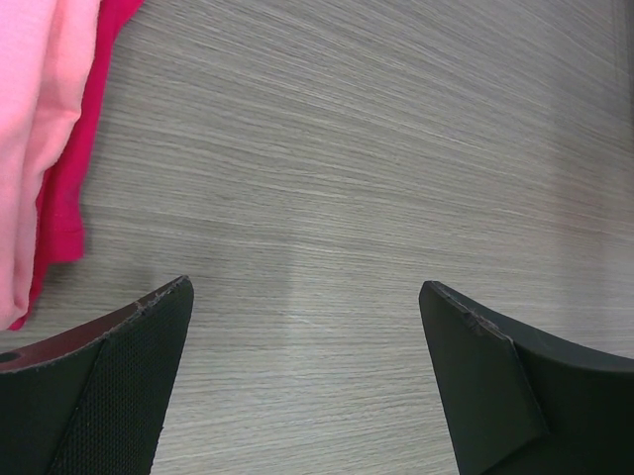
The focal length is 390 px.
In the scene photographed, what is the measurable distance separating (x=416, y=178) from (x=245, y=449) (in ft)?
0.72

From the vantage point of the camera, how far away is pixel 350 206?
10.59 inches

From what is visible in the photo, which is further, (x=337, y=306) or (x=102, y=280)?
(x=337, y=306)

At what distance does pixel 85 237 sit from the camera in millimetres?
191

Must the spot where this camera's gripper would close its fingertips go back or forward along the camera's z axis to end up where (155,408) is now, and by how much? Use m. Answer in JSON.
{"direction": "back", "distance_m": 0.037}

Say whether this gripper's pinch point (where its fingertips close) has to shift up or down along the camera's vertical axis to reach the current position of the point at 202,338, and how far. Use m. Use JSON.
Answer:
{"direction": "down", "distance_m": 0.036}

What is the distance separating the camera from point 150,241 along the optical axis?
8.07 inches

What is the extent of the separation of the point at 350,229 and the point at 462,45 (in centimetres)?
21.1

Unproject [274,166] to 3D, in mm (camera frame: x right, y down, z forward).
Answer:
(-27, -46, 244)

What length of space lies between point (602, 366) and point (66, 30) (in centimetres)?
20.1

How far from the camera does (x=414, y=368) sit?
28.3 centimetres

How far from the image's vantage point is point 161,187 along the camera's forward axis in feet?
0.69

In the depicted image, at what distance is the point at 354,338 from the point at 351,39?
0.21m

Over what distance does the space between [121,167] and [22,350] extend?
141 mm

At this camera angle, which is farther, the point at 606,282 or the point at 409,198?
the point at 606,282

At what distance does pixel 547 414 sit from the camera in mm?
71

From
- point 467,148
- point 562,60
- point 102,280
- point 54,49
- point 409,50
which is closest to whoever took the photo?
point 54,49

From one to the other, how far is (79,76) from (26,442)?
0.488ft

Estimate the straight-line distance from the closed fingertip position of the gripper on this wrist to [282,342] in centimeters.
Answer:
9.9

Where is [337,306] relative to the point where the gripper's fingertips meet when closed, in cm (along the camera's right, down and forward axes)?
(1.6, 2.6, 10.7)

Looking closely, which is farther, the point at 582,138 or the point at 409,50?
the point at 582,138

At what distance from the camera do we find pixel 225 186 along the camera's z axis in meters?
0.23

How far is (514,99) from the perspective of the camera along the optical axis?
374 mm

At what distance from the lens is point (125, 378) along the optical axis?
0.09m

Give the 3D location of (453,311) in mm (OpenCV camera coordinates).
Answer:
(40, 21, 116)

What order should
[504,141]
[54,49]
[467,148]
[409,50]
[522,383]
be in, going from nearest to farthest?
[522,383], [54,49], [409,50], [467,148], [504,141]

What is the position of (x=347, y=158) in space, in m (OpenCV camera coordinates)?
(0.020, -0.056, 0.271)
